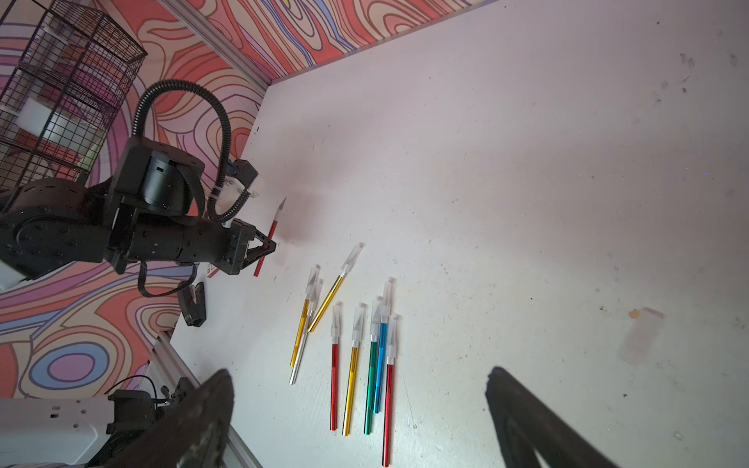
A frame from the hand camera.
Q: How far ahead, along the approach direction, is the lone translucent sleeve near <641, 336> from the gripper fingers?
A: 9.2 cm
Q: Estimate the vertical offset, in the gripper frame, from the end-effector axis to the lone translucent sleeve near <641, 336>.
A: down 7.4 cm
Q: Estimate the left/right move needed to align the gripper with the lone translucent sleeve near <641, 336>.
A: right 22.2 cm
